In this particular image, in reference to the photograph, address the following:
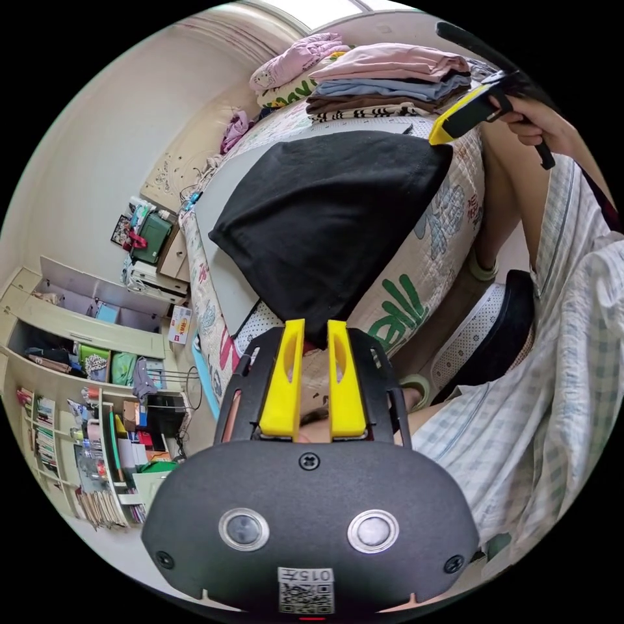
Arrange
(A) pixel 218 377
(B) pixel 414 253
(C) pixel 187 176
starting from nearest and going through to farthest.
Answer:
1. (B) pixel 414 253
2. (A) pixel 218 377
3. (C) pixel 187 176

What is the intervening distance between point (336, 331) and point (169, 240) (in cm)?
217.9

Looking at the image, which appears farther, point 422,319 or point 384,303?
point 422,319

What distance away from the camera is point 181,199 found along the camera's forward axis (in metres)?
1.376

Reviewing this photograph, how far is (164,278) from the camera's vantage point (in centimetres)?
158.1

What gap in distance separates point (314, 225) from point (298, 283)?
0.076 metres

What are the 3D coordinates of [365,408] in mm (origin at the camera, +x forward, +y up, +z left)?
(67, -37, -20)

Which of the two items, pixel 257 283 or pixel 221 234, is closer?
pixel 257 283

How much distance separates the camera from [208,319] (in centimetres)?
37.9

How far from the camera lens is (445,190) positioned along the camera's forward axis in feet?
0.684

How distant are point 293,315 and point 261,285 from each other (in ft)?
0.218

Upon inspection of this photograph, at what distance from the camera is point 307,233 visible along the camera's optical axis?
0.211m

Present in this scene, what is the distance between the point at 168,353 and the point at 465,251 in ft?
9.492

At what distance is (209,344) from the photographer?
34.4 centimetres

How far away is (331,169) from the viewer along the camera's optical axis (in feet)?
0.703

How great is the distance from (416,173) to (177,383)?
8.417 feet

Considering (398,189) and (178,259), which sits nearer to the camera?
(398,189)

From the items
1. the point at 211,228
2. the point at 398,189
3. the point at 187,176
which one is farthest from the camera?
the point at 187,176

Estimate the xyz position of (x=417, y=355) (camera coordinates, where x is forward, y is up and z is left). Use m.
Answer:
(0.624, -0.147, -0.392)

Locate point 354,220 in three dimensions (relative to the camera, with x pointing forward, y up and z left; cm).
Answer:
(19.0, 11.2, -4.6)

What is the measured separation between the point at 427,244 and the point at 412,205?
0.272ft

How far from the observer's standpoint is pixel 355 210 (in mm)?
189

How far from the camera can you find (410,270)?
0.795ft
